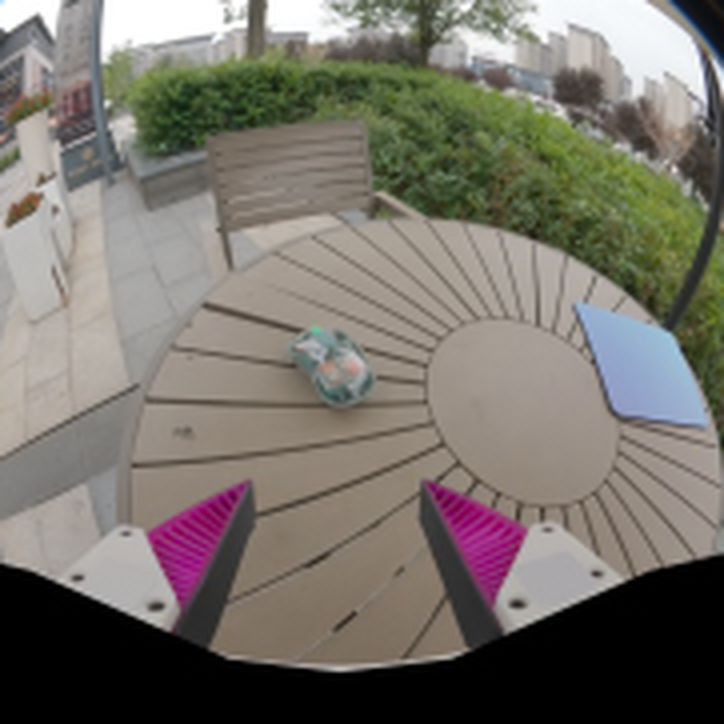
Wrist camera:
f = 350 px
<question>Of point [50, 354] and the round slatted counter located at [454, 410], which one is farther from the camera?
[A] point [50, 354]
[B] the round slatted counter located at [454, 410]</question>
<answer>[A] point [50, 354]</answer>
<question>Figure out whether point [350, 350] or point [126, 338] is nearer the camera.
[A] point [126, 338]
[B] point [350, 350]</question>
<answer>[B] point [350, 350]</answer>
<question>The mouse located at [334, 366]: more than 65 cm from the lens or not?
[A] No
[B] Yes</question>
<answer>[A] No</answer>
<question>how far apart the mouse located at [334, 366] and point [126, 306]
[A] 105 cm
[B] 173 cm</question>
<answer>[B] 173 cm</answer>
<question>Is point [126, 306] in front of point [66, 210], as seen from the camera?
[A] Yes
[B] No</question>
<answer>[A] Yes</answer>
